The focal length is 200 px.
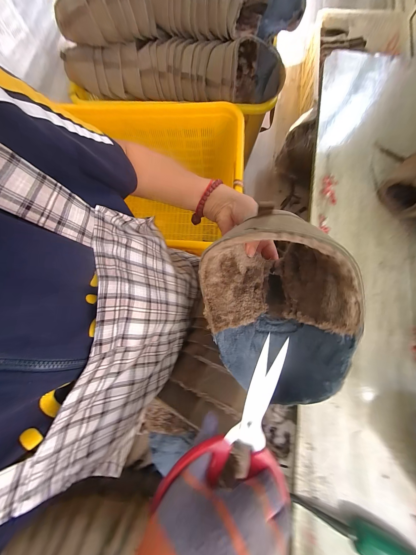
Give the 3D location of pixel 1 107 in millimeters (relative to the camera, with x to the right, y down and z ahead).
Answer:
(-133, -110, 129)

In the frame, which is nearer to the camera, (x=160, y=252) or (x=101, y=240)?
(x=101, y=240)

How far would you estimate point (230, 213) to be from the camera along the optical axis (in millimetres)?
308

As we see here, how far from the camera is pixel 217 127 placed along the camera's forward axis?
72.0 centimetres

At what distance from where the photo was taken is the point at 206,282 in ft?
0.80

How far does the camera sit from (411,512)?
34.9cm

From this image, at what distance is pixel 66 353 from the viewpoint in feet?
0.50

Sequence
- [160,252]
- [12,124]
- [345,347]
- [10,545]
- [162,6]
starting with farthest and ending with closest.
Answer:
[162,6] → [10,545] → [160,252] → [345,347] → [12,124]

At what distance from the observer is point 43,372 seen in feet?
0.47

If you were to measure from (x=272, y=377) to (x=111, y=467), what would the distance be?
0.25 m

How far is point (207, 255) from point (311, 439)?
0.40 metres

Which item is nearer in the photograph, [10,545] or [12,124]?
[12,124]

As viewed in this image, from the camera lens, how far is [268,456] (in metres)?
0.18

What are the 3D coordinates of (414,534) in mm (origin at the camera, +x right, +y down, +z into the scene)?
(359, 447, 349)

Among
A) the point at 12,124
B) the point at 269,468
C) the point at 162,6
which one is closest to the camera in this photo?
the point at 12,124

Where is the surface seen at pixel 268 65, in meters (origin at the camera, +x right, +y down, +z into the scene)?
(0.189, -0.664, 0.627)

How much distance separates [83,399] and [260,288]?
231mm

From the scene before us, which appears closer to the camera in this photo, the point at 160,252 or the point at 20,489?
the point at 20,489

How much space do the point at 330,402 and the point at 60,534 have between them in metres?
0.66

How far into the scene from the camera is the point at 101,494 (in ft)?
1.69

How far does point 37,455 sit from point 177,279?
0.686 ft

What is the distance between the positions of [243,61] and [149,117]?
0.35 metres

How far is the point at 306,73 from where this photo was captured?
1.19m
